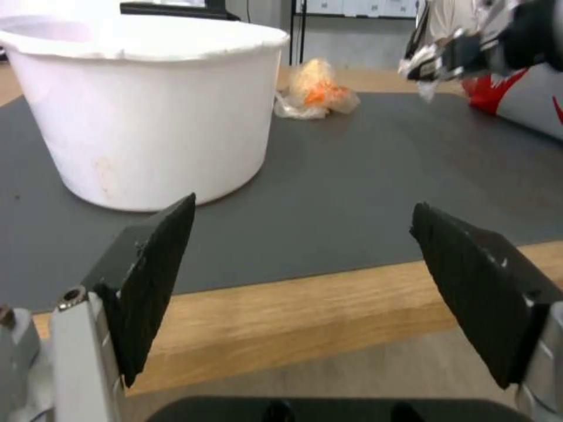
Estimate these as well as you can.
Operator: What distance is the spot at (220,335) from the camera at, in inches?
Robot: Estimated at 5.9 inches.
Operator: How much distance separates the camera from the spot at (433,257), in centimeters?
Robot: Approximately 11.6 centimeters.
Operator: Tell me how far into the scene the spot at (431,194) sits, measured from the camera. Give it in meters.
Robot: About 0.278 meters from the camera.
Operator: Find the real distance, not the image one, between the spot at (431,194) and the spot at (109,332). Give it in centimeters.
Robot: About 28.1 centimeters.
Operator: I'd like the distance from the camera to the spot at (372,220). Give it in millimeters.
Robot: The spot at (372,220) sits about 238 millimeters away.
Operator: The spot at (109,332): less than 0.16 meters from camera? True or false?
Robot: true
